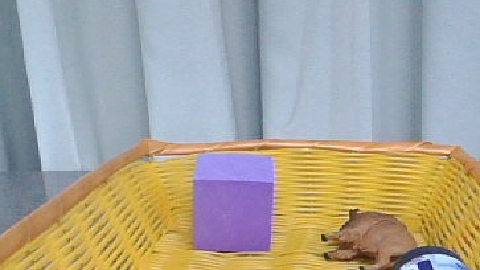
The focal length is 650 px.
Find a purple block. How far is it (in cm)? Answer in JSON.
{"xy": [234, 183], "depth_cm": 47.5}
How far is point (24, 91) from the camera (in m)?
0.787
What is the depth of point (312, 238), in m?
0.525
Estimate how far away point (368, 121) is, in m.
0.749
